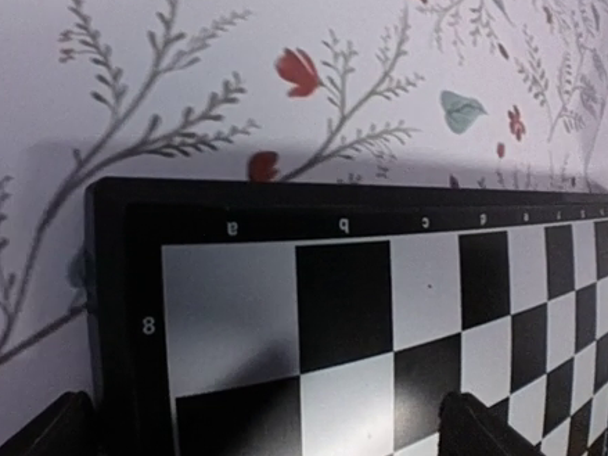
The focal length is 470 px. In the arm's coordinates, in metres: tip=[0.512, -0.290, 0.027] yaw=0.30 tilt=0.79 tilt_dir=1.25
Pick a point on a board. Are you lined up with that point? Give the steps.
Board: pixel (290, 329)
Going straight down, the gripper lands at: (245, 410)
Gap right in the image ≈ 0.012 m
Gap up in the image ≈ 0.019 m
Image right, in the arm's axes = (cos(yaw), sin(yaw)) = (cos(0.30), sin(0.30)) = (0.955, 0.296)
Image up, in the arm's axes = (-sin(yaw), cos(yaw)) = (-0.296, 0.955)
Move = gap right * image right + gap up * image up = 0.012 * (0.955, 0.296) + 0.019 * (-0.296, 0.955) = (0.006, 0.022) m
Goal = tip + move = (0.512, -0.290) + (0.006, 0.022) = (0.518, -0.268) m
Length of the move = sqrt(0.006^2 + 0.022^2) = 0.023 m
Lined up (within 0.02 m)? 0.023 >= 0.02, so no
